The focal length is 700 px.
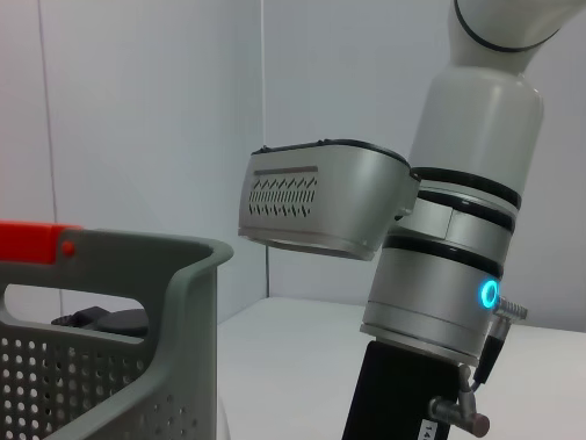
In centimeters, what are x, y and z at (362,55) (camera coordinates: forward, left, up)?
(86.8, -8.5, 20.1)

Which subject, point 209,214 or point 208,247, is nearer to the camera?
point 208,247

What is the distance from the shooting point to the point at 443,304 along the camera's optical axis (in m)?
0.333

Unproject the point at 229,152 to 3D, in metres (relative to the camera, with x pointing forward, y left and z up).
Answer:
(0.847, 0.077, 0.081)

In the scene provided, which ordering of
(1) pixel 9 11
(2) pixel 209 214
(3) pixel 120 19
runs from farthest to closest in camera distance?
1. (2) pixel 209 214
2. (3) pixel 120 19
3. (1) pixel 9 11

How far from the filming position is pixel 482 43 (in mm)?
357

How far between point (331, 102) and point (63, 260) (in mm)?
541

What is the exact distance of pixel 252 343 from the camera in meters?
0.762

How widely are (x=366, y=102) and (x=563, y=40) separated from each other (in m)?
0.226

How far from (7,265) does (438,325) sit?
25.8 centimetres

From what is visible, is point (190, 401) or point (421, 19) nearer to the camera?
point (190, 401)

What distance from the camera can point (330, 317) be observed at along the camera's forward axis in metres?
0.848

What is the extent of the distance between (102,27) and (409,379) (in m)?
0.443

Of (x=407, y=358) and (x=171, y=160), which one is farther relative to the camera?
(x=171, y=160)

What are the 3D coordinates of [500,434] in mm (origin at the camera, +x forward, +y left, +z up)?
(555, -158, -164)

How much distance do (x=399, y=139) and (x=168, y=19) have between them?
0.315 meters

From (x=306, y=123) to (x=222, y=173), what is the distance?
0.141m

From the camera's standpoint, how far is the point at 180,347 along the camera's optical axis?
29.2cm

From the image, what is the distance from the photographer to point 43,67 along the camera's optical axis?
0.562m

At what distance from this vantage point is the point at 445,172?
35.1 centimetres

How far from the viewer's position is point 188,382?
1.027 ft

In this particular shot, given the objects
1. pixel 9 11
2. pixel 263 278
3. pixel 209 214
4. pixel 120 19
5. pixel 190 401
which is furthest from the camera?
pixel 263 278

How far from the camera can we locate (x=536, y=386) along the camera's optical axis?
0.645 metres
